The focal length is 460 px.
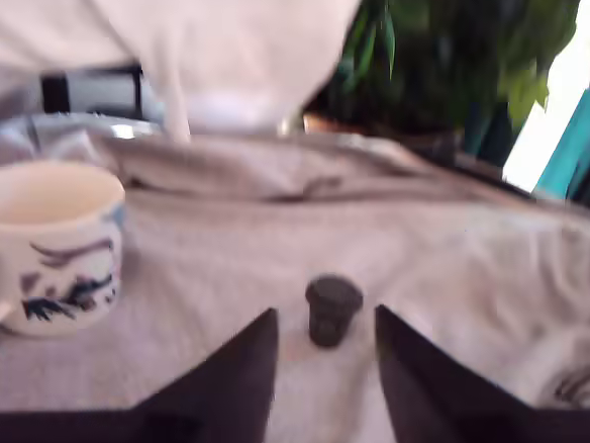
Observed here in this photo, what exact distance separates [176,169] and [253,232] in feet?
0.317

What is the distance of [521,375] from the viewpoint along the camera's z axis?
28.5cm

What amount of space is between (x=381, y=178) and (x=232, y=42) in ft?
0.668

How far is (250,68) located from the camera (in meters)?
0.430

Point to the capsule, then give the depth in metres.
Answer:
(332,307), 0.270 metres

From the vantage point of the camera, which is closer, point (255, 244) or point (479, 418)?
point (479, 418)

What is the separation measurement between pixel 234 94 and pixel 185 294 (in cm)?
21.8

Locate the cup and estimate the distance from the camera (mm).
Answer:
(56, 240), 234 mm

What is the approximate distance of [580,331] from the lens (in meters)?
0.331

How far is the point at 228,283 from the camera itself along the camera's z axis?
1.069 ft

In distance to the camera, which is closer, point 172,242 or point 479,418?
point 479,418

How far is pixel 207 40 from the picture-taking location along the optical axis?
39.7 centimetres

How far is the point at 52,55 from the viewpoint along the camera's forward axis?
1.121ft

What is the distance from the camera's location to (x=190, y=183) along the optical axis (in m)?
0.419

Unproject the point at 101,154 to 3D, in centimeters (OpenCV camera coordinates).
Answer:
(-17.0, -5.9, 40.8)

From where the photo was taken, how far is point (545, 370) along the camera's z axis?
291mm

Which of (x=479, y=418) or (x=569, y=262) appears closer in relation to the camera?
(x=479, y=418)

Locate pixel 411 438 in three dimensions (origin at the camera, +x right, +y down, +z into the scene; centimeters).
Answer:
(2.5, 4.6, 9.8)

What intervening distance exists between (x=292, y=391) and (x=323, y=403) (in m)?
0.018
